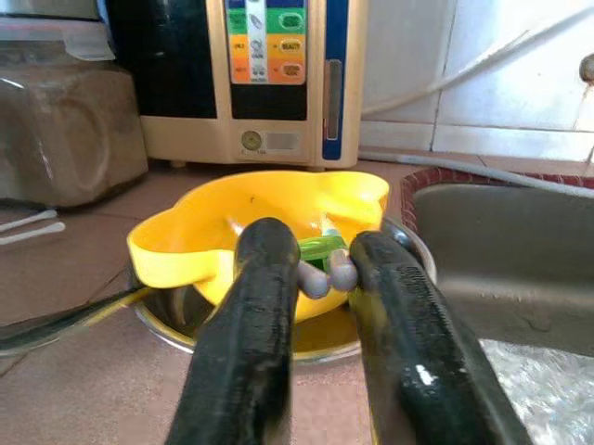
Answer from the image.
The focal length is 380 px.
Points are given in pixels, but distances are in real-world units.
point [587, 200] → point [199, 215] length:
0.40 metres
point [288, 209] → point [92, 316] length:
0.13 metres
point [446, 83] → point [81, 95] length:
0.39 metres
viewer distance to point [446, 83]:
0.44 metres
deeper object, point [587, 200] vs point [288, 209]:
Point [587, 200]
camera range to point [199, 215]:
0.21 metres
